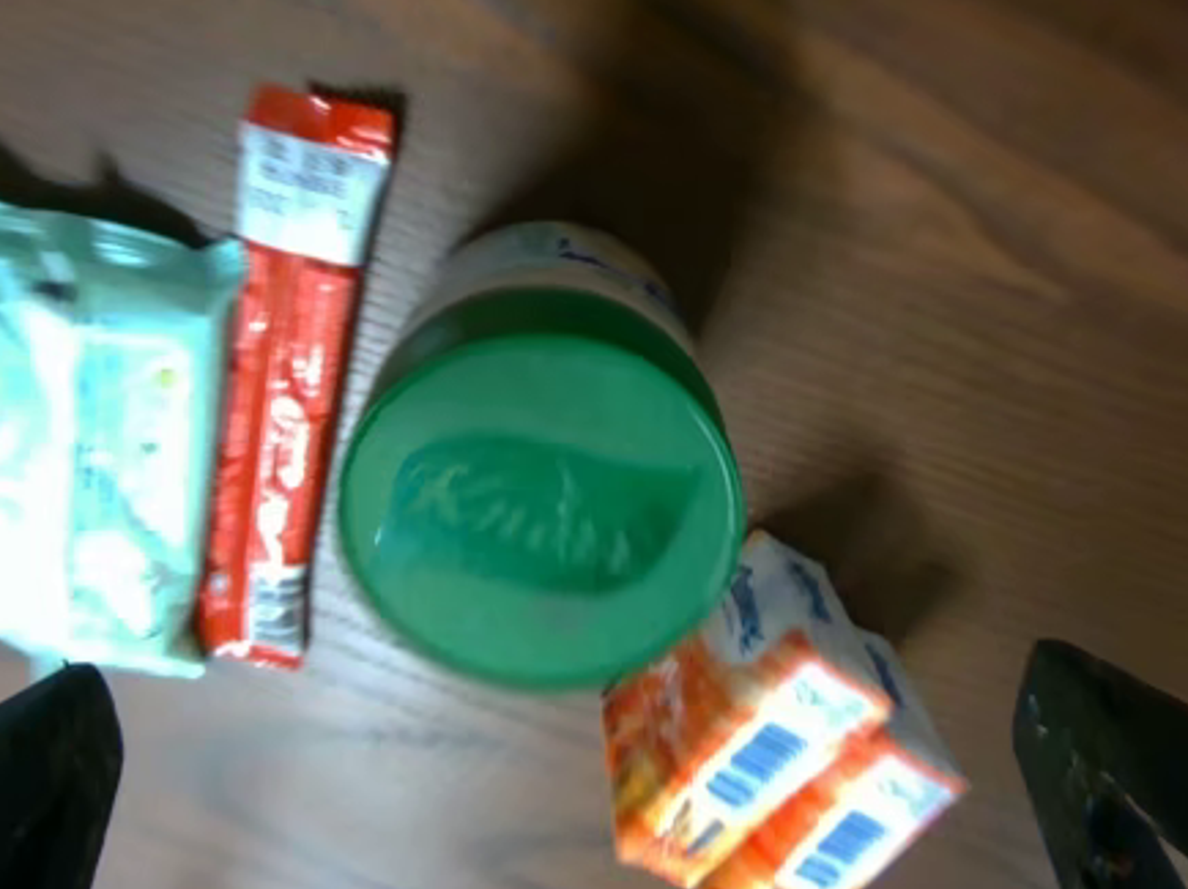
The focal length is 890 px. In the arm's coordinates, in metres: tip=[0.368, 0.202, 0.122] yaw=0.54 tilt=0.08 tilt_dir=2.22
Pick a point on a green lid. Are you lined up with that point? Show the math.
Green lid: at (540, 515)
Where the gripper would land: (551, 519)
Gap right in the picture ≈ -0.001 m
Gap up in the picture ≈ 0.001 m
Picture right, in the arm's axes = (cos(yaw), sin(yaw)) = (cos(0.54), sin(0.54)) = (0.858, 0.514)
Picture up, in the arm's axes = (-sin(yaw), cos(yaw)) = (-0.514, 0.858)
Move = gap right × picture right + gap up × picture up = -0.001 × (0.858, 0.514) + 0.001 × (-0.514, 0.858) = (-0.001, 0.000) m
New position = tip + move = (0.368, 0.202) + (-0.001, 0.000) = (0.367, 0.202) m
Distance to move = √((-0.001)² + 0.000²) = 0.001 m
Lined up (within 0.02 m)? 0.001 < 0.02, so yes
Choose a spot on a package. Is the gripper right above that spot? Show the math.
Package: at (316, 140)
Where the gripper would land: (551, 519)
Gap right in the picture ≈ -0.053 m
Gap up in the picture ≈ 0.052 m
Picture right, in the arm's axes = (cos(yaw), sin(yaw)) = (cos(0.54), sin(0.54)) = (0.858, 0.514)
Picture up, in the arm's axes = (-sin(yaw), cos(yaw)) = (-0.514, 0.858)
Move = gap right × picture right + gap up × picture up = -0.053 × (0.858, 0.514) + 0.052 × (-0.514, 0.858) = (-0.072, 0.017) m
New position = tip + move = (0.368, 0.202) + (-0.072, 0.017) = (0.296, 0.219) m
Distance to move = √((-0.072)² + 0.017²) = 0.074 m
Lined up (within 0.02 m)? 0.074 ≥ 0.02, so no
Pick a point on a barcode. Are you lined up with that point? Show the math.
Barcode: at (770, 750)
Where the gripper would land: (551, 519)
Gap right in the picture ≈ 0.049 m
Gap up in the picture ≈ -0.075 m
Picture right, in the arm's axes = (cos(yaw), sin(yaw)) = (cos(0.54), sin(0.54)) = (0.858, 0.514)
Picture up, in the arm's axes = (-sin(yaw), cos(yaw)) = (-0.514, 0.858)
Move = gap right × picture right + gap up × picture up = 0.049 × (0.858, 0.514) + (-0.075) × (-0.514, 0.858) = (0.081, -0.039) m
New position = tip + move = (0.368, 0.202) + (0.081, -0.039) = (0.449, 0.163) m
Distance to move = √(0.081² + (-0.039)²) = 0.090 m
Lined up (within 0.02 m)? 0.090 ≥ 0.02, so no
